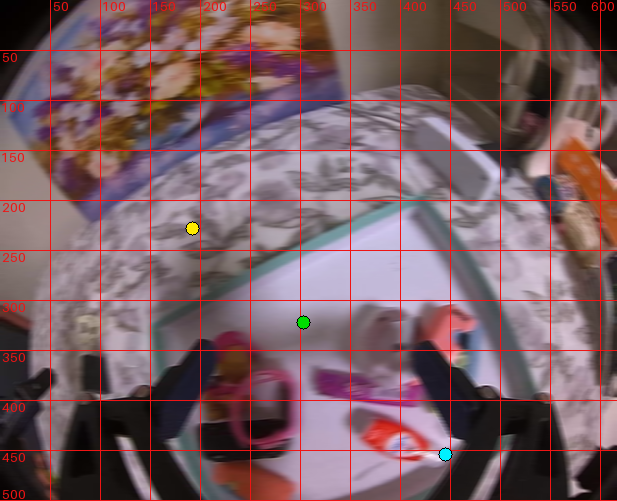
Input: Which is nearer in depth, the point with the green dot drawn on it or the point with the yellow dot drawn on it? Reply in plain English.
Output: Of the point with the green dot drawn on it and the point with the yellow dot drawn on it, the lower depth value goes to the point with the green dot drawn on it.
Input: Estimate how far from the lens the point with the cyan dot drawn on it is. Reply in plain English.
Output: The camera is separated from the point with the cyan dot drawn on it by 12.6 centimetres.
